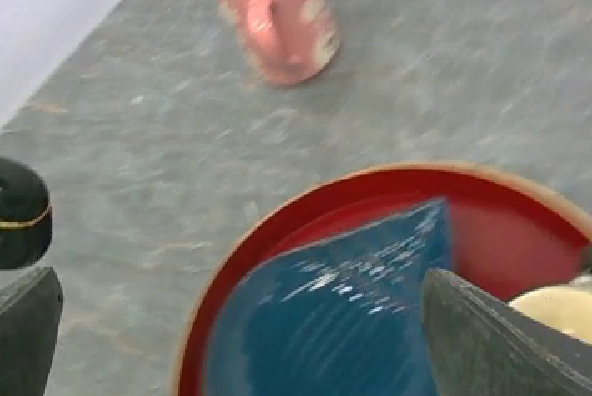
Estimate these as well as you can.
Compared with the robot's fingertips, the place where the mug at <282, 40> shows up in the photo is higher.
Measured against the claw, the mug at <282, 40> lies right.
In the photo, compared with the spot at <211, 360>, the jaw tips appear higher.
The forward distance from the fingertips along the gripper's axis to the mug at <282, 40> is 366 mm.
